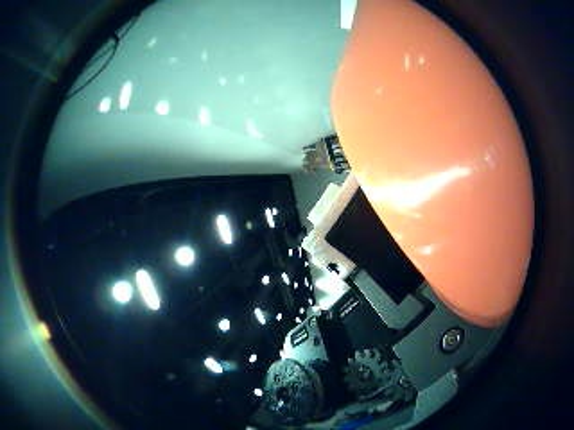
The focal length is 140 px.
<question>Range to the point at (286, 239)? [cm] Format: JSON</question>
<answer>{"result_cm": 562.9}</answer>
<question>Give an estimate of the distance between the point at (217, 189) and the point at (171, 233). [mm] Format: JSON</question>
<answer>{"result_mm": 1668}</answer>
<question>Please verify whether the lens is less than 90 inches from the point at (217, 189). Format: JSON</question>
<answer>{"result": false}</answer>
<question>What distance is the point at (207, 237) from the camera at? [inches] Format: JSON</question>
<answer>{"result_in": 116.8}</answer>
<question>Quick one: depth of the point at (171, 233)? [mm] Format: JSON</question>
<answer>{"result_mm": 2315}</answer>
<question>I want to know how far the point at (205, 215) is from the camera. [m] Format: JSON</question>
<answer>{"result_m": 3.034}</answer>
